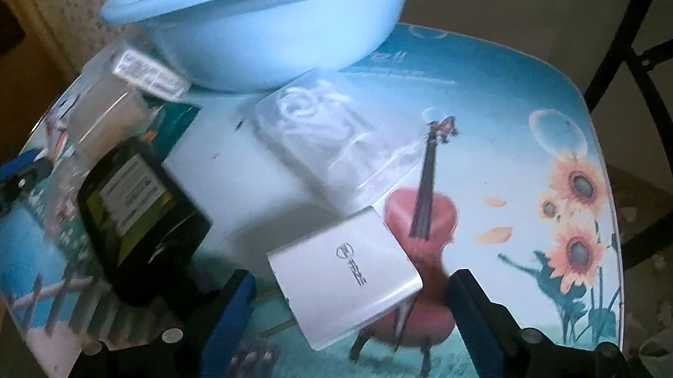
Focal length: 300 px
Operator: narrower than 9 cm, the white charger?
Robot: yes
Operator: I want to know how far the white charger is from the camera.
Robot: Close to 9.6 cm.
